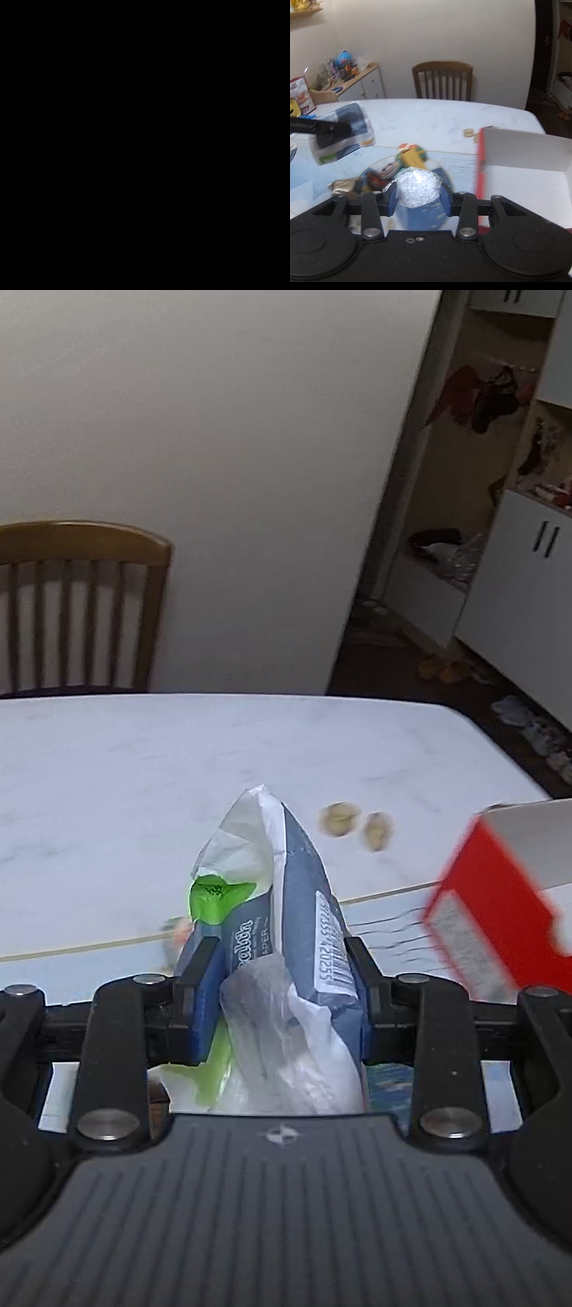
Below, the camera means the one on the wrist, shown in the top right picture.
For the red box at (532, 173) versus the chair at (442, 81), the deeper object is the chair.
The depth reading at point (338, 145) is 19.8 centimetres.
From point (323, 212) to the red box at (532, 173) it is 43.2 centimetres.
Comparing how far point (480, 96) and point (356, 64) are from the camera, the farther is point (480, 96).
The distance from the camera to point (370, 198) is 8.5 centimetres.
